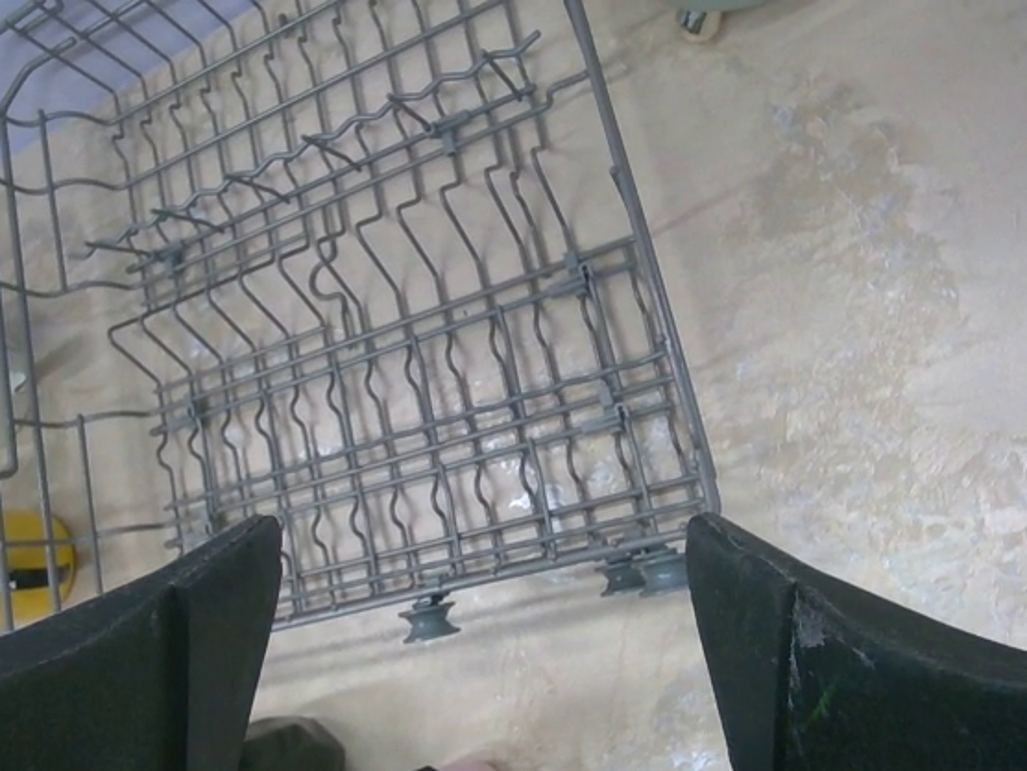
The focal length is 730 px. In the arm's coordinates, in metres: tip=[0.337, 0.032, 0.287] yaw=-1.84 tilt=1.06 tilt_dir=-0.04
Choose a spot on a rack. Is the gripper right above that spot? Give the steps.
Rack: pixel (364, 370)
Spot straight below the gripper: (660, 539)
Error right in the image ≈ -0.191 m
Error up in the image ≈ 0.111 m
Image right, in the arm's axes = (cos(yaw), sin(yaw)) = (cos(-1.84), sin(-1.84)) = (-0.266, -0.964)
Image up, in the arm's axes = (-sin(yaw), cos(yaw)) = (0.964, -0.266)
Move = error right × image right + error up × image up = -0.191 × (-0.266, -0.964) + 0.111 × (0.964, -0.266) = (0.158, 0.155) m
Target = tip + move = (0.337, 0.032) + (0.158, 0.155) = (0.495, 0.187) m
Length of the move = √(0.158² + 0.155²) = 0.221 m
Lined up (within 0.02 m)? 0.221 ≥ 0.02, so no
